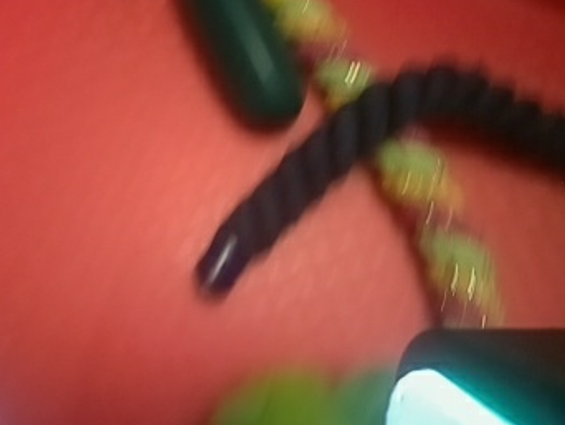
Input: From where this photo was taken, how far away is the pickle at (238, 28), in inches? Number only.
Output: 6.9
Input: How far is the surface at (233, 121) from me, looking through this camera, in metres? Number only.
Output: 0.187
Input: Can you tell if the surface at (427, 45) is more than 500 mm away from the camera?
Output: no
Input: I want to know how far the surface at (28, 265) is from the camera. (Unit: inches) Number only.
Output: 6.5
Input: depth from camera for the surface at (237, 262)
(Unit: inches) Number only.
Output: 6.8
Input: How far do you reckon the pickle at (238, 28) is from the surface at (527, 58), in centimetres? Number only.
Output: 10.8
